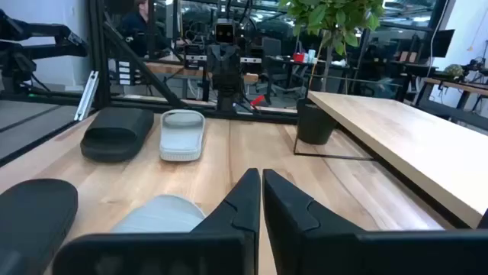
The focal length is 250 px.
Measured at the fingertips, my distance to the black slide near 117,131 is 44.5 cm.
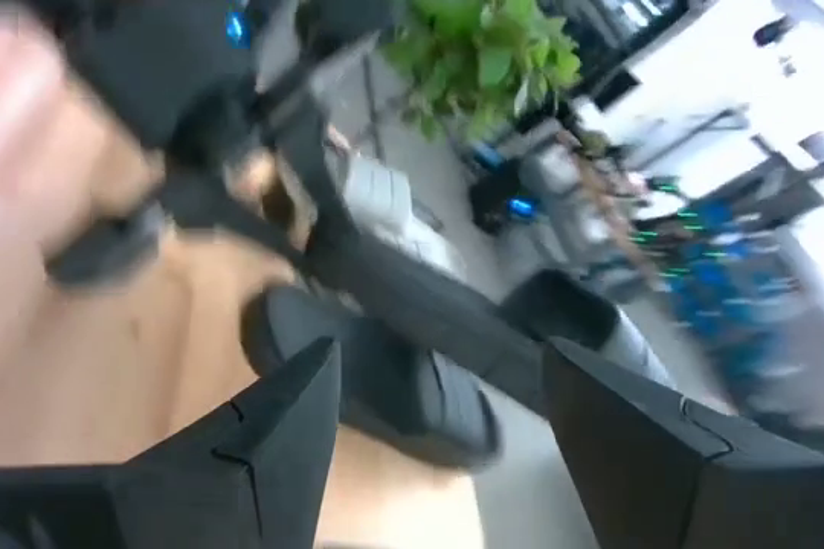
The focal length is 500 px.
Measured at the fingertips, my distance to the black slide near 414,398 is 29.5 cm.
